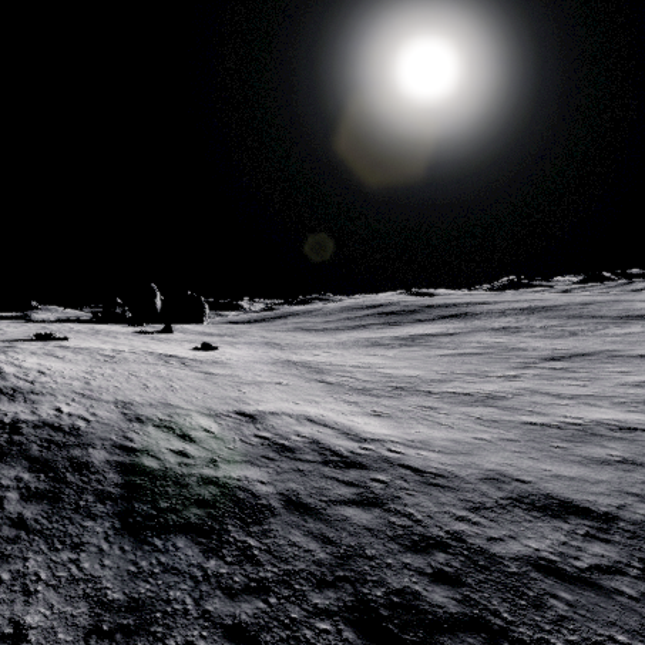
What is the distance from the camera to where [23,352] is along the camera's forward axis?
1006 inches

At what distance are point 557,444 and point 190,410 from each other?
44.3 ft

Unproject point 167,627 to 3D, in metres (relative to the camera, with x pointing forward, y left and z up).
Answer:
(7.97, 2.69, -5.22)

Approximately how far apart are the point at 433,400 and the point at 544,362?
47.5ft

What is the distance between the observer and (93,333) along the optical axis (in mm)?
45808

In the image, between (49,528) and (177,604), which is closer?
(177,604)

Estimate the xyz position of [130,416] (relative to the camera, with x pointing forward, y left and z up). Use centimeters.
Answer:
(1668, 719, -350)

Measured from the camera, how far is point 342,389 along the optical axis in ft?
80.9

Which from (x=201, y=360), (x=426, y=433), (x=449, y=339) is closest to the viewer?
(x=426, y=433)

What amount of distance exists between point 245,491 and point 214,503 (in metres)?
0.96

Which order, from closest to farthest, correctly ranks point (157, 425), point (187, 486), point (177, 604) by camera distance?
point (177, 604) < point (187, 486) < point (157, 425)

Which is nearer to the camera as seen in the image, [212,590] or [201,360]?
[212,590]

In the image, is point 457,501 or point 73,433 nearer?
point 457,501

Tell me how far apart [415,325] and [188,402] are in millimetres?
55430

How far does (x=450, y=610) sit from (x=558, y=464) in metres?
8.06

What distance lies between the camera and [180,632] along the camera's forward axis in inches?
310

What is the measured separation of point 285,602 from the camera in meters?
8.72

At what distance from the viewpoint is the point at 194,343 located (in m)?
46.4

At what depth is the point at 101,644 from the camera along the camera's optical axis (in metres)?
7.52

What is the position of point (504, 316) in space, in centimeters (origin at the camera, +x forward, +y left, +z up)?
(6863, -2627, 90)

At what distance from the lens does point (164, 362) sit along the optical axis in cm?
2822

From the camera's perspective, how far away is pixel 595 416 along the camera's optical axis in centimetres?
1988

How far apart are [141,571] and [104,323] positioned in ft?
198
